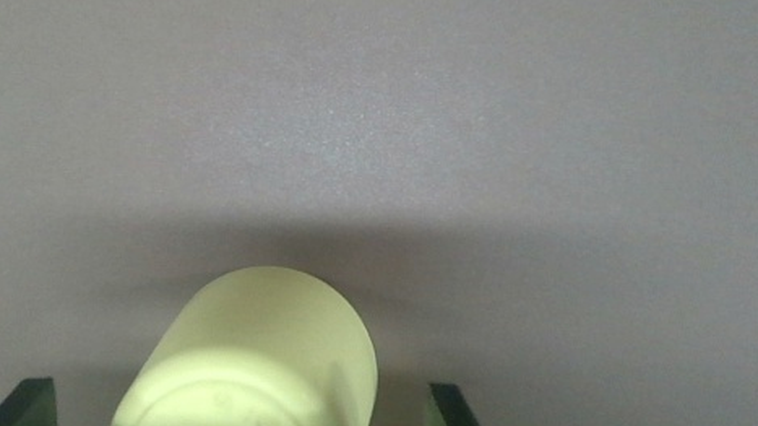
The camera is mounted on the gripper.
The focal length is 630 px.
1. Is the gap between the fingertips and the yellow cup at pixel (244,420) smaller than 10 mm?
No
